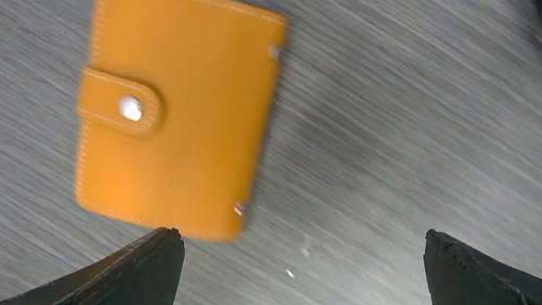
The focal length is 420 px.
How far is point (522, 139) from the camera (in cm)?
19.9
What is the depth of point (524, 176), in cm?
20.3
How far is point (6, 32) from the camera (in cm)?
19.7
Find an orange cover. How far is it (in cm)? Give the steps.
Position in the image: (179, 79)
Edges: (81, 88), (264, 130)
Apparent span = sqrt((264 - 81)^2 + (130 - 88)^2) = 188 px
Physical span ≈ 8.2 cm
Distance = focal length * physical span / apparent span = 420 * 8.2 / 188 = 18.3 cm
